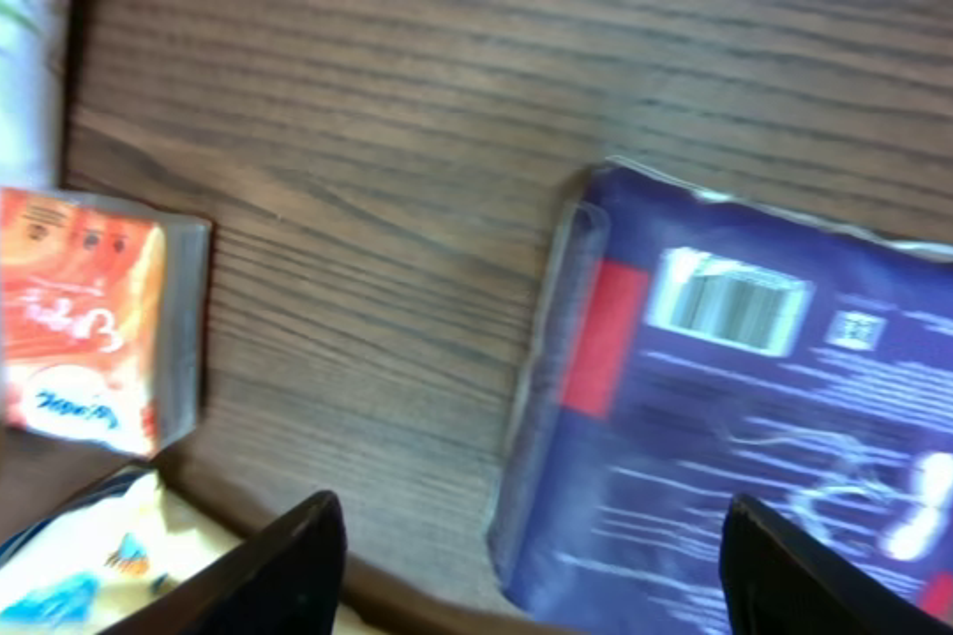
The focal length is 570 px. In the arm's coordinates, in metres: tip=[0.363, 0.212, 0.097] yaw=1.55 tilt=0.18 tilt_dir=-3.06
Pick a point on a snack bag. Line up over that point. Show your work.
Snack bag: pixel (101, 258)
Going straight down, the gripper lands at: (534, 394)
Offset right in the image ≈ -0.124 m
Offset up in the image ≈ 0.031 m
Image right, in the arm's axes = (cos(yaw), sin(yaw)) = (cos(1.55), sin(1.55)) = (0.021, 1.000)
Image up, in the arm's axes = (-sin(yaw), cos(yaw)) = (-1.000, 0.021)
Move = offset right × image right + offset up × image up = -0.124 × (0.021, 1.000) + 0.031 × (-1.000, 0.021) = (-0.034, -0.123) m
New position = tip + move = (0.363, 0.212) + (-0.034, -0.123) = (0.329, 0.089) m
Distance to move = √((-0.034)² + (-0.123)²) = 0.128 m
Lined up before the move (within 0.02 m)? 0.128 ≥ 0.02, so no
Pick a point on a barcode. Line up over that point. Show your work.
Barcode: pixel (733, 302)
Going straight down, the gripper lands at: (534, 394)
Offset right in the image ≈ 0.045 m
Offset up in the image ≈ 0.028 m
Image right, in the arm's axes = (cos(yaw), sin(yaw)) = (cos(1.55), sin(1.55)) = (0.021, 1.000)
Image up, in the arm's axes = (-sin(yaw), cos(yaw)) = (-1.000, 0.021)
Move = offset right × image right + offset up × image up = 0.045 × (0.021, 1.000) + 0.028 × (-1.000, 0.021) = (-0.027, 0.046) m
New position = tip + move = (0.363, 0.212) + (-0.027, 0.046) = (0.336, 0.258) m
Distance to move = √((-0.027)² + 0.046²) = 0.053 m
Lined up before the move (within 0.02 m)? 0.053 ≥ 0.02, so no
